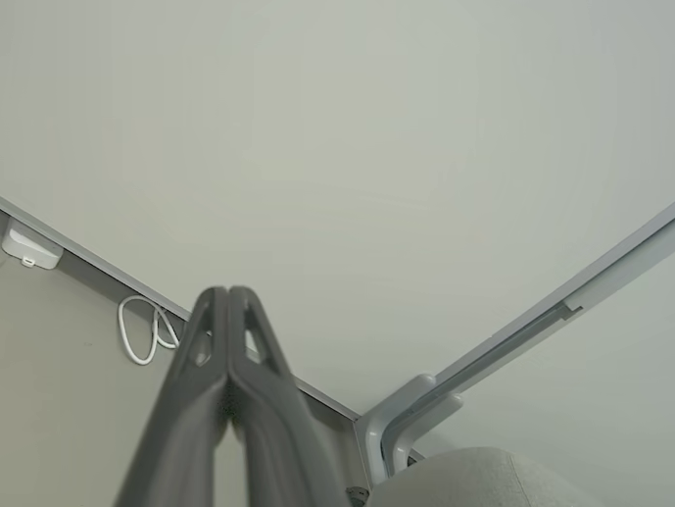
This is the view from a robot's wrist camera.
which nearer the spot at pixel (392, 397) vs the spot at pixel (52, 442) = the spot at pixel (52, 442)
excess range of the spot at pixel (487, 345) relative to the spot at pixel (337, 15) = 307 millimetres
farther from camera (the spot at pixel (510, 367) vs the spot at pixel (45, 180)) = the spot at pixel (510, 367)
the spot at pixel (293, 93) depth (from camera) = 646 millimetres
